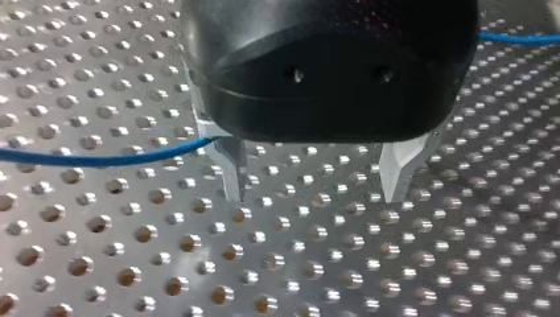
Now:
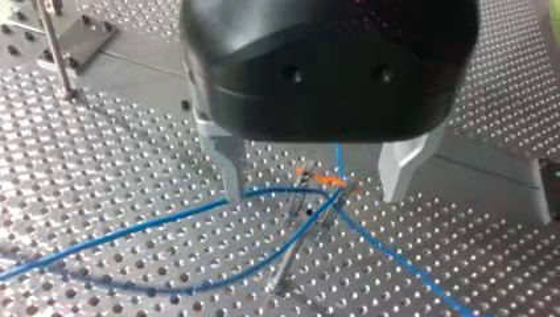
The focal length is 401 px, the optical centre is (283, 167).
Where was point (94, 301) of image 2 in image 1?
out of view
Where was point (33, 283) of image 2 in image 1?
out of view
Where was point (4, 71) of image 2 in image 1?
out of view
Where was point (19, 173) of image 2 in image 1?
out of view
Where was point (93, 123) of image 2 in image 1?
out of view
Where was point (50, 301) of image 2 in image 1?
out of view
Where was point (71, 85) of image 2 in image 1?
out of view
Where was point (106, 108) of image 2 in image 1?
out of view
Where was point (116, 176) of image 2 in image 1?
out of view
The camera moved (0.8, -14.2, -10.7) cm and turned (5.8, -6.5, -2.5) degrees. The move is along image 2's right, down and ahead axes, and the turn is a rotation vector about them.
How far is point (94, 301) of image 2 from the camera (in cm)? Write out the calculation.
Match in image 1: out of view, so can't triangulate
Depth ≈ 33.2 cm
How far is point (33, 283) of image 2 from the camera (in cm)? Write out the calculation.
Match in image 1: out of view, so can't triangulate
Depth ≈ 32.8 cm
